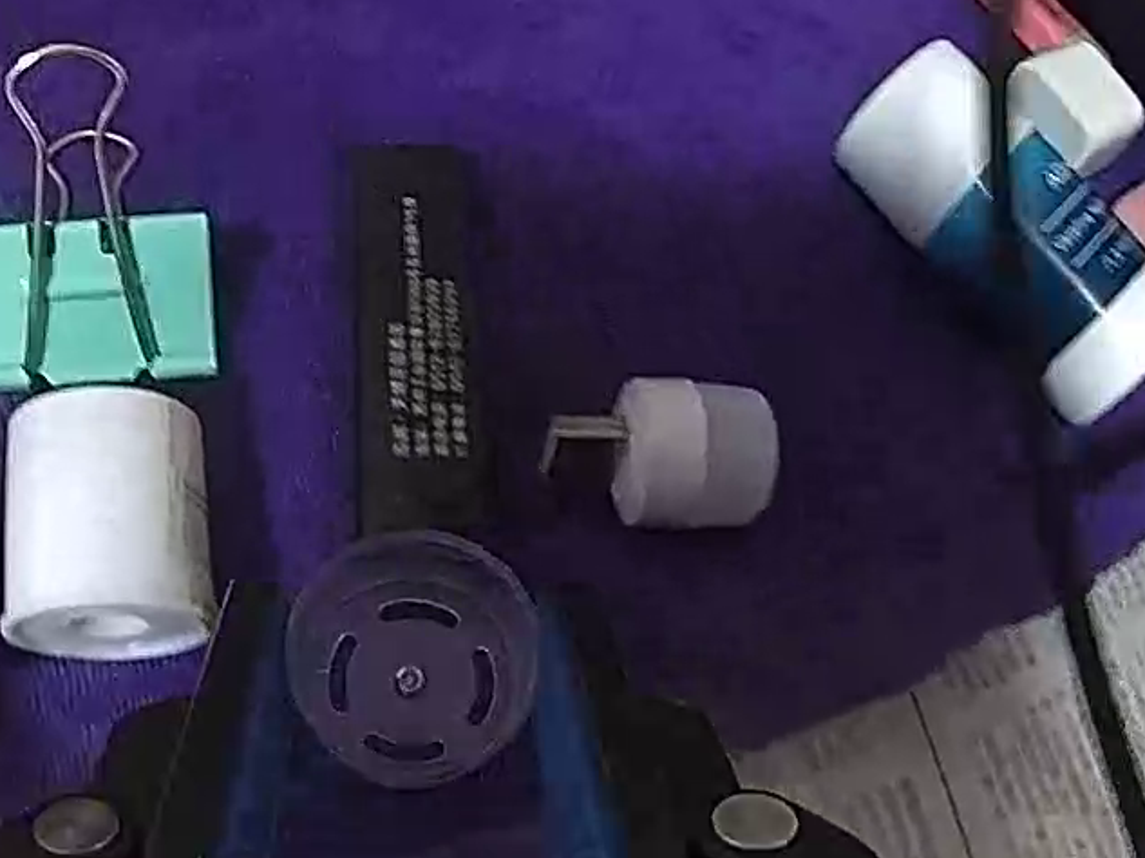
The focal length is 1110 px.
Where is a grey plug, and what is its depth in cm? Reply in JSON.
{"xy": [693, 455], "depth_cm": 16.0}
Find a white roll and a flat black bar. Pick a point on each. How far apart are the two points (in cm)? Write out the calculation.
White roll: at (105, 524), depth ≈ 13.8 cm
Flat black bar: at (422, 343), depth ≈ 17.5 cm
Gap across the image ≈ 4.7 cm
Depth gap = 17.5 - 13.8 = 3.7 cm
Straight-line distance = sqrt(gap across the image^2 + depth gap^2) = sqrt(4.7^2 + 3.7^2) = 6.0 cm
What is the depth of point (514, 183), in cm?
20.8
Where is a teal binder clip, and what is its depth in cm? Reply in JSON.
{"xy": [87, 301], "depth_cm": 16.9}
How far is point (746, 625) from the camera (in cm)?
16.9
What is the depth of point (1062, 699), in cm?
17.3
